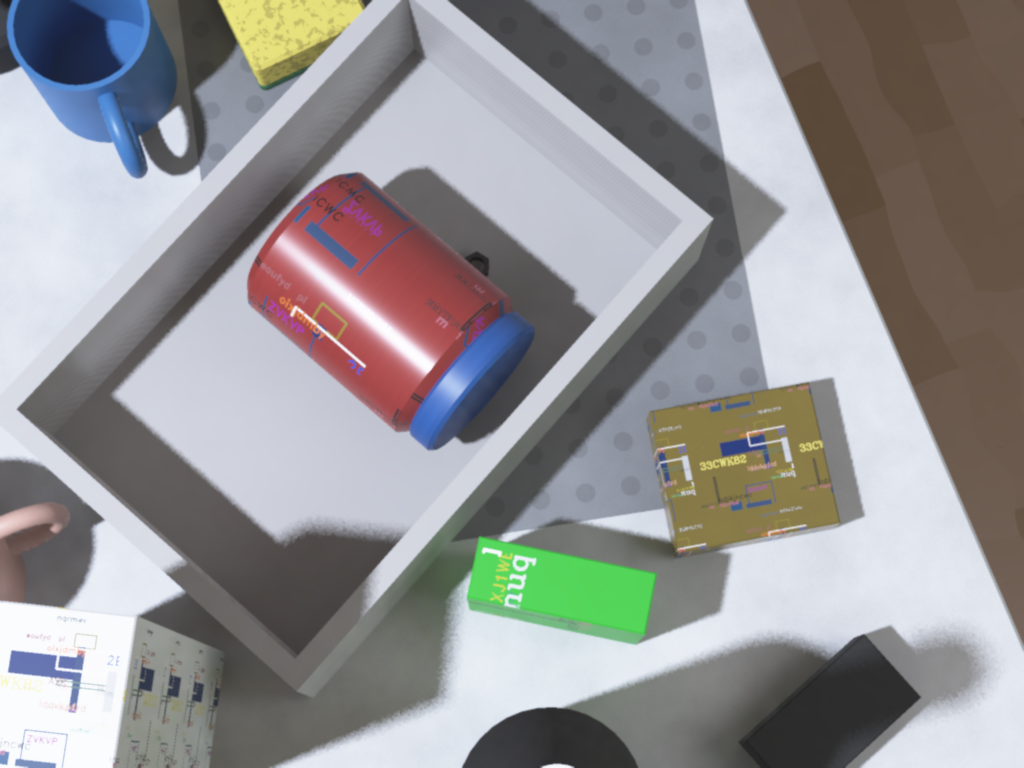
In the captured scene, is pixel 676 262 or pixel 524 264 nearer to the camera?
pixel 676 262

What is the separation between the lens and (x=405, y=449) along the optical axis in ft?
3.124

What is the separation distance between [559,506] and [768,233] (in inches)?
7.19

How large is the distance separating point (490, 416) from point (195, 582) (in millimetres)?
180

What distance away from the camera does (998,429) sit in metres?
1.582

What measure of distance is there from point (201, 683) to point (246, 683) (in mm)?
60

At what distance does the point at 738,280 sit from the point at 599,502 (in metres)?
0.138

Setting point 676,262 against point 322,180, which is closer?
point 676,262

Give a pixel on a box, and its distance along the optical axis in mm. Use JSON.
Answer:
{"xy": [742, 470], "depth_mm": 927}

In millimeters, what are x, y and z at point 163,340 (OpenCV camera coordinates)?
(-180, -23, 964)

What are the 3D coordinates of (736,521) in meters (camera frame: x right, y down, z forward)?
(0.111, 0.068, 0.921)

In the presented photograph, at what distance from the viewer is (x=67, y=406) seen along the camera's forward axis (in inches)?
37.01

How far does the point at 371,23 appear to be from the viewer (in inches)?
36.32

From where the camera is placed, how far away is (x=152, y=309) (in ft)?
3.095

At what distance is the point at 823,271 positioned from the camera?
3.201 feet

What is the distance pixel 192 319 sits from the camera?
966mm

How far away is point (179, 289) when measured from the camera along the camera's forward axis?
3.136ft
